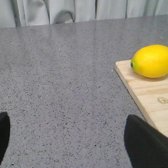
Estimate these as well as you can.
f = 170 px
> For alignment with the lemon at [153, 60], is a rightward move of the end effector required? Return a boolean.
true
> For this image, determine the depth of the lemon at [153, 60]. No need to be exact.
about 13 inches
